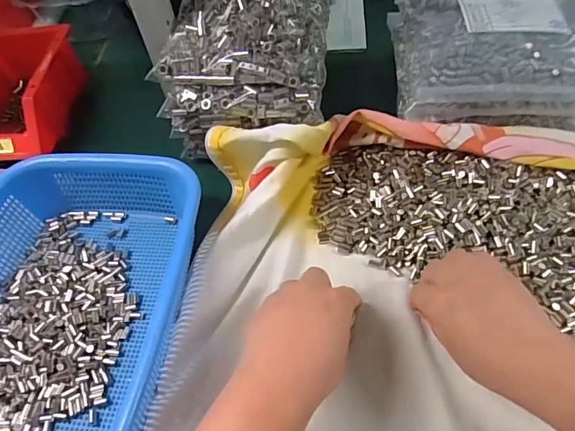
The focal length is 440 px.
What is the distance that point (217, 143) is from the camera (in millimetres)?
424

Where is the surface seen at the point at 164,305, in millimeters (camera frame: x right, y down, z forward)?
(-112, 82, 404)

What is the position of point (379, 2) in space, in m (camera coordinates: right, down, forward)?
(0.142, -0.330, 0.689)

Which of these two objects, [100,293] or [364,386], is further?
[100,293]

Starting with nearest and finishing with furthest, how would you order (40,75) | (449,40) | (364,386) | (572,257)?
1. (364,386)
2. (572,257)
3. (449,40)
4. (40,75)

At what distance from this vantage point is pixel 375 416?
0.338m

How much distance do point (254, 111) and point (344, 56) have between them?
0.253 m

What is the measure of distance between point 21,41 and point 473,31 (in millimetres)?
581

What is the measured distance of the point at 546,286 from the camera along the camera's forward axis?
1.262 feet

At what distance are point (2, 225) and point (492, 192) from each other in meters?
0.463

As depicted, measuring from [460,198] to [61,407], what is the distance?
0.386 m

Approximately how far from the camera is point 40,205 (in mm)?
454

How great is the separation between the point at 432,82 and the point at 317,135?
0.418 feet

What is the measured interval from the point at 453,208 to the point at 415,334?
0.122m

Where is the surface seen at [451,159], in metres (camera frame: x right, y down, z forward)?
(0.165, -0.057, 0.450)

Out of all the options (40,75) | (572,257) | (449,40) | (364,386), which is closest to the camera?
(364,386)

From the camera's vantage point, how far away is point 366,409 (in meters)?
0.341

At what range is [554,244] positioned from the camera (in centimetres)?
39.9

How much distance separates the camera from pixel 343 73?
0.620 m

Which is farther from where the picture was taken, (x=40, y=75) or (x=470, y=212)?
(x=40, y=75)

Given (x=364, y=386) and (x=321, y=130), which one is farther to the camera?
(x=321, y=130)

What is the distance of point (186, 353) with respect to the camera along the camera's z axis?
0.361 meters

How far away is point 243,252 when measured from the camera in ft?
1.325
